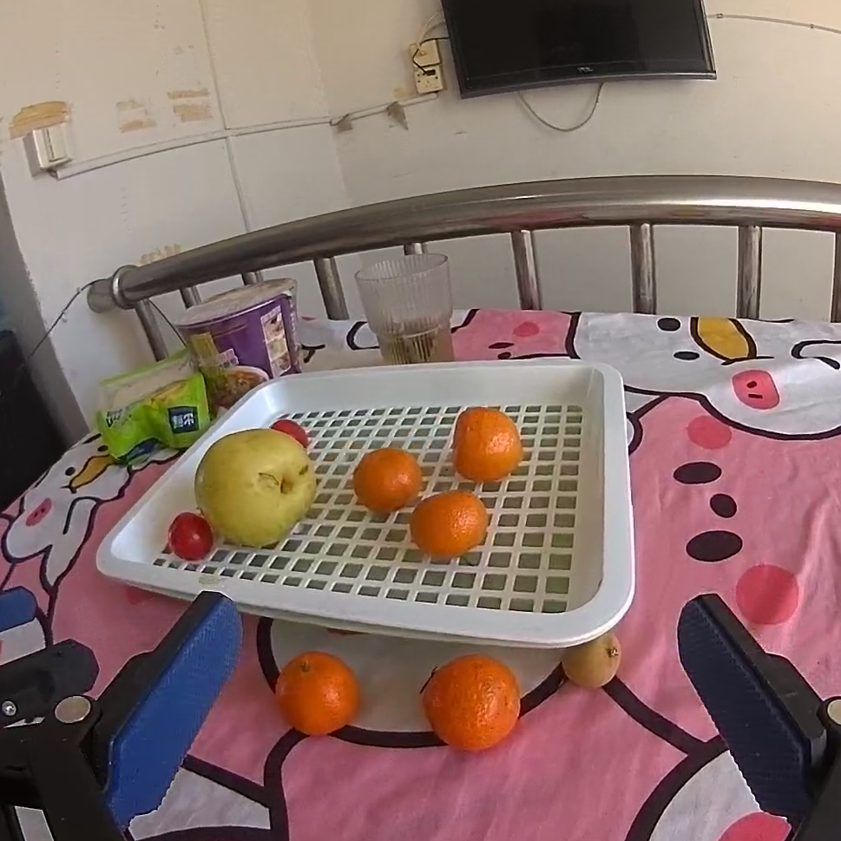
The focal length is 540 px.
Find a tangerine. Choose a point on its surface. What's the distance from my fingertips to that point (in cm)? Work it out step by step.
Where the fingertips would meet: pixel (458, 592), depth: about 12.9 cm
Tangerine: pixel (489, 450), depth: about 30.7 cm
Forward = object depth - fingertip depth = 30.7 - 12.9 = 17.8 cm
Right of the fingertips: about 2.0 cm
Down from the fingertips: about -3.4 cm
Total distance = sqrt(forward^2 + right^2 + down^2) = sqrt(17.8^2 + 2.0^2 + (-3.4)^2) = 18.2 cm
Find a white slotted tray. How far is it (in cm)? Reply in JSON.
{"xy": [547, 579], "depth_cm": 25.5}
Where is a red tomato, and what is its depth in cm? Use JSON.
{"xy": [190, 536], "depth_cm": 29.3}
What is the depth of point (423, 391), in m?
0.430
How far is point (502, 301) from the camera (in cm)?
171.9
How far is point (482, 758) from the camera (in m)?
0.189
